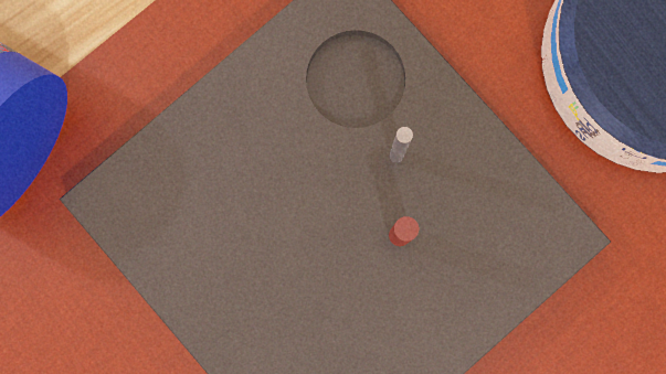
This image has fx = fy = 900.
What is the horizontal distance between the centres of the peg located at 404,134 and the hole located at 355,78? 31 millimeters
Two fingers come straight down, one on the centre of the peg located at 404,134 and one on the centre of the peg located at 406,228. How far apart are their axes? 28 millimeters
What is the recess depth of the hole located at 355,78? 5 millimeters
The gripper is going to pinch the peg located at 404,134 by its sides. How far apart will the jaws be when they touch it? 5 millimeters
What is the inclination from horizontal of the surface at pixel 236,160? 0°
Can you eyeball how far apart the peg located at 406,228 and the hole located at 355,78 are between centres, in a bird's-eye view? 57 millimeters
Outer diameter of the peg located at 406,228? 8 millimeters
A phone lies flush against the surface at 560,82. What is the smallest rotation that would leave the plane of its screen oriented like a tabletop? 90°
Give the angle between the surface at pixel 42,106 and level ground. 90°
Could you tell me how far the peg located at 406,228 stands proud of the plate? 34 millimeters
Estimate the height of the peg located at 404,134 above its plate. 43 millimeters
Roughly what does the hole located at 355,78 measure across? 35 millimeters
